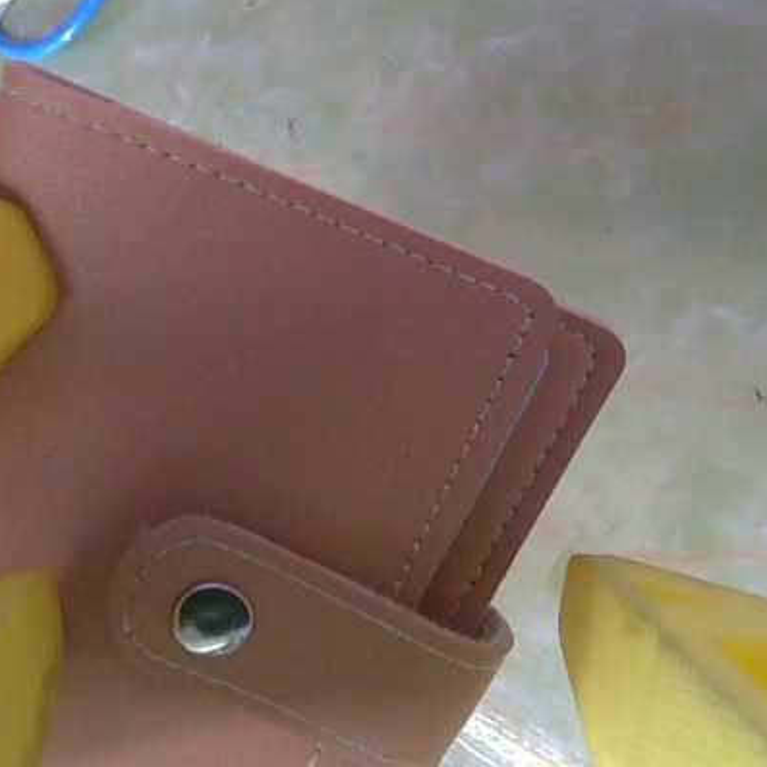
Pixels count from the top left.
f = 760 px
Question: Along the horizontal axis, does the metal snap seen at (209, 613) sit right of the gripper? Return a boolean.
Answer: False

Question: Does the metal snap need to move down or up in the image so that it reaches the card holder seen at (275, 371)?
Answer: Up

